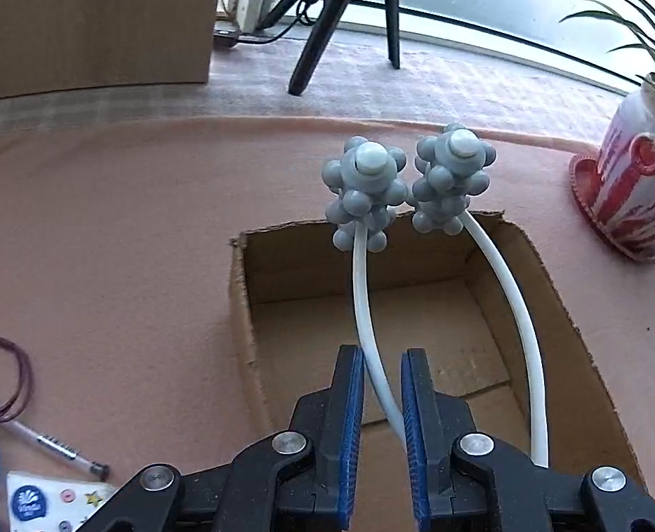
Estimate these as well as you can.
Operator: Let me know the depth of pixel (441, 186).
Robot: About 11.5 cm
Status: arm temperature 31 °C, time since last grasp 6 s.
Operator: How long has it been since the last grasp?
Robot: It has been 6 seconds since the last grasp.
Operator: Depth of the open cardboard box at pixel (309, 328) minus depth of pixel (367, 491)?
Robot: About 4.2 cm
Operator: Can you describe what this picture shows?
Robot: A black gripper is in front of an open cardboard box on a cloth, with two grey knobbly objects on white stems sticking up from the box and a red and white pot off to the right.
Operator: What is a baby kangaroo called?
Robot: A joey.
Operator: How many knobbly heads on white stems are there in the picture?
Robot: Two.
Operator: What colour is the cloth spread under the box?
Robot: The cloth is a dusty pink colour.
